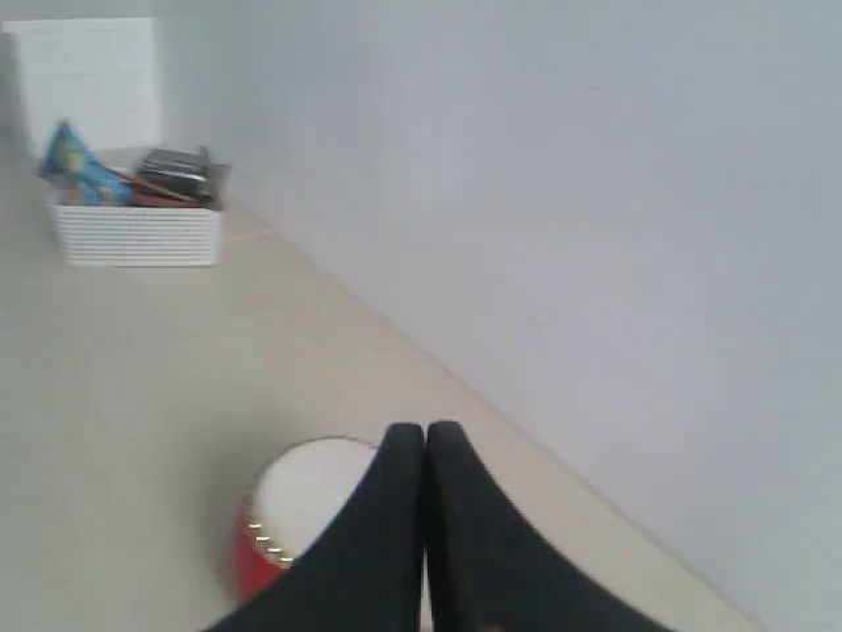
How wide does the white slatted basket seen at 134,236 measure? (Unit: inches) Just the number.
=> 3.5
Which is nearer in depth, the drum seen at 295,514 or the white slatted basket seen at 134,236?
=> drum
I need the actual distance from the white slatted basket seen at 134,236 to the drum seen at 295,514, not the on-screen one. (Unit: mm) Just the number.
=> 569
